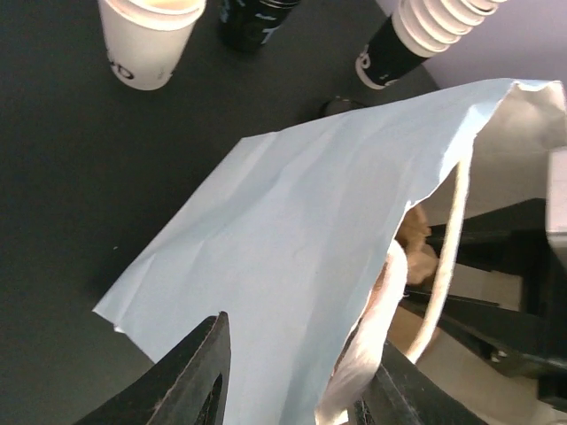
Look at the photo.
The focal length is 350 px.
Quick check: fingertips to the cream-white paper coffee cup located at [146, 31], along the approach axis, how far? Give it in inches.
9.5 inches.
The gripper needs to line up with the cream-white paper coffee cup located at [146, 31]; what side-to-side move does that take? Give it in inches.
4.6 inches to the left.
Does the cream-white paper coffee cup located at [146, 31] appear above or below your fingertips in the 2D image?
Above.
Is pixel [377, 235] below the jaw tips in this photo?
No.
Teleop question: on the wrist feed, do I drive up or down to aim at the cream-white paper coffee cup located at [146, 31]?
Up.
